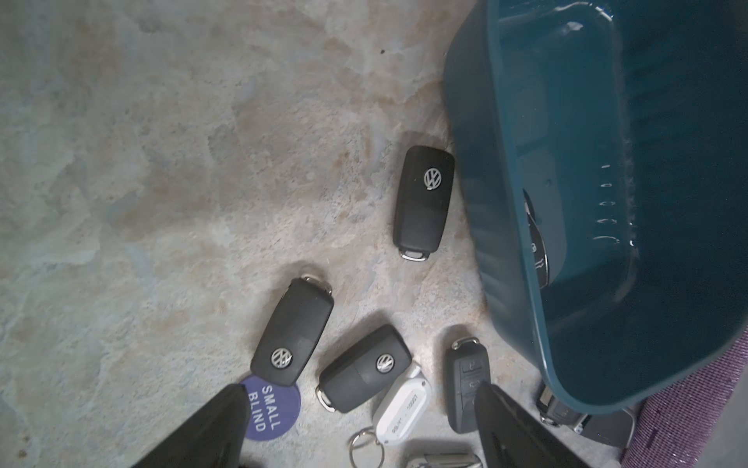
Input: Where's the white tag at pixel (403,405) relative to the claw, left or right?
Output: The white tag at pixel (403,405)? right.
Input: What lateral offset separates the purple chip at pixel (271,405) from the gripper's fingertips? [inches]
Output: That's 2.5 in to the left.
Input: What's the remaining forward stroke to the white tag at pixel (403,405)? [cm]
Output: Still 5.6 cm.
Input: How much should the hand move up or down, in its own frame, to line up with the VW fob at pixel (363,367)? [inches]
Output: For the arm to point straight at the VW fob at pixel (363,367), its up/down shift in gripper coordinates is 2.3 in down.
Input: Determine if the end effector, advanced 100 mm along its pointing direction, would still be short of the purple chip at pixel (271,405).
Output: no
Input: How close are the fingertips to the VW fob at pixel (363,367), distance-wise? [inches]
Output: The fingertips are 3.2 in from the VW fob at pixel (363,367).
